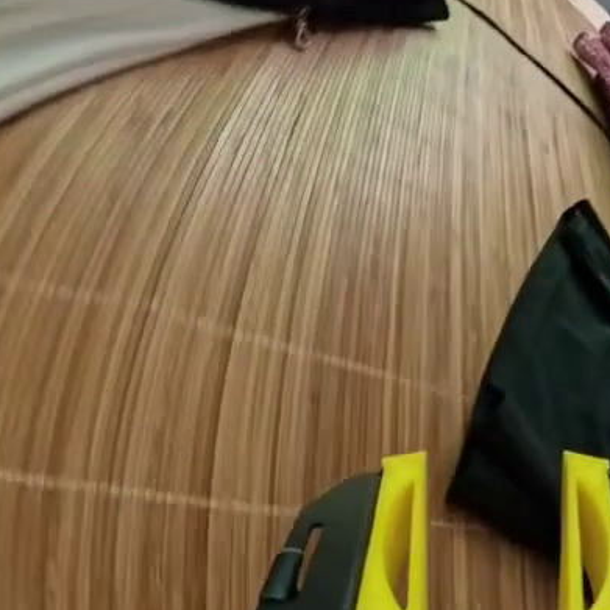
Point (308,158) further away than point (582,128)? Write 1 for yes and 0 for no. 0
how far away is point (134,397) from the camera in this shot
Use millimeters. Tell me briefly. 154 millimetres, roughly.
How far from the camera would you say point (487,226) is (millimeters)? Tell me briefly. Approximately 284 millimetres.
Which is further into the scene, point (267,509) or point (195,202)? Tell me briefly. Point (195,202).
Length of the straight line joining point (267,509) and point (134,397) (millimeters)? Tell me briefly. Straight line: 62 millimetres.
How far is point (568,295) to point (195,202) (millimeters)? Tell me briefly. It comes to 251 millimetres.
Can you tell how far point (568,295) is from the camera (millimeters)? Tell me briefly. About 285 millimetres.
